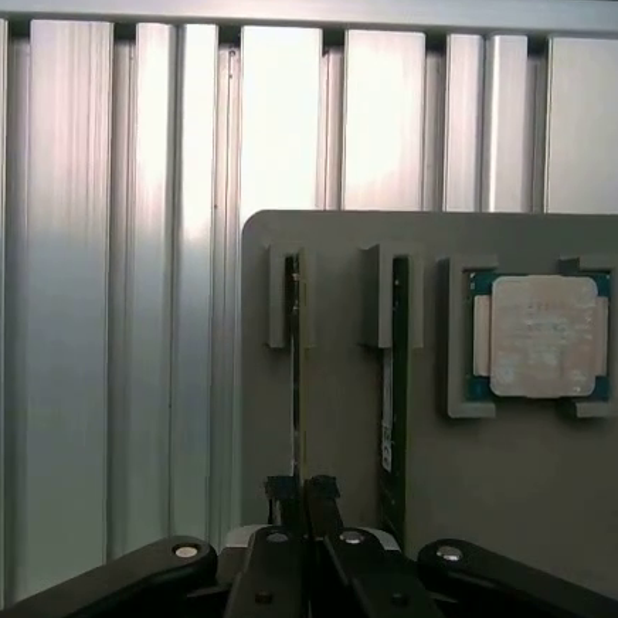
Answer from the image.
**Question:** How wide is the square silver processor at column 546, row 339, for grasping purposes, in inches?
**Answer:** 1.6 inches

